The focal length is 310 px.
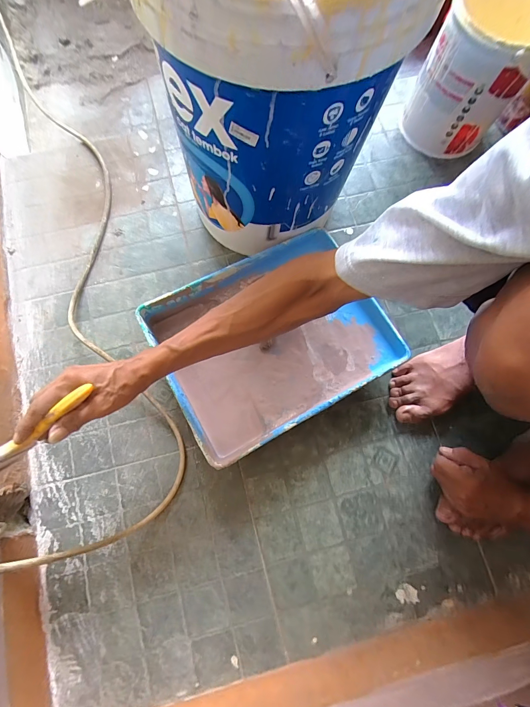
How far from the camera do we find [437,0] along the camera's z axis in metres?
0.300

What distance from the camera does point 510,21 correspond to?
60.5 cm

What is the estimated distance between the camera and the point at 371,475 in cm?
51.5

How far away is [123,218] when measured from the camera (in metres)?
0.608

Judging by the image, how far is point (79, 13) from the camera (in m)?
0.889

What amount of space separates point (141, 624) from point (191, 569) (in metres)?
0.100

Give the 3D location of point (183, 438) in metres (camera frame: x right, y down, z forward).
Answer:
(-0.140, 0.145, 0.502)

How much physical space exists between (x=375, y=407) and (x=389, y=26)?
45.6 cm

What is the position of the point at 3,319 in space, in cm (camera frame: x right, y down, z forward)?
(-45.7, -5.7, 50.8)

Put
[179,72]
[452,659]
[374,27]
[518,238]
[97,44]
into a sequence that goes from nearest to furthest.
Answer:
[518,238], [374,27], [179,72], [452,659], [97,44]

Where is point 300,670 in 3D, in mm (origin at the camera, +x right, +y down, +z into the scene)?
(47, 443, 416)

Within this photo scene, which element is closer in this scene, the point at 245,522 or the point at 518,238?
the point at 518,238

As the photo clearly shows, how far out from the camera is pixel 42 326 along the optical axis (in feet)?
1.765

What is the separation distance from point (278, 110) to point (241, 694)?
706 mm

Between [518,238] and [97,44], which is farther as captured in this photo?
[97,44]

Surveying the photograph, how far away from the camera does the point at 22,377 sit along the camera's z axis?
0.510 meters

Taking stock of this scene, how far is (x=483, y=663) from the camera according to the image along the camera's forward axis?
1.262 ft

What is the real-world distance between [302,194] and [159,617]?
0.651 m

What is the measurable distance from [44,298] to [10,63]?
0.679 meters

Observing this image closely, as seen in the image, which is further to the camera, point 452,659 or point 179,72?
point 452,659

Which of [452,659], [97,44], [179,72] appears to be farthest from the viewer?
[97,44]

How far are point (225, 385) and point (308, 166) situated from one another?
33.1 cm

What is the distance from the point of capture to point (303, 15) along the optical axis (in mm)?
240
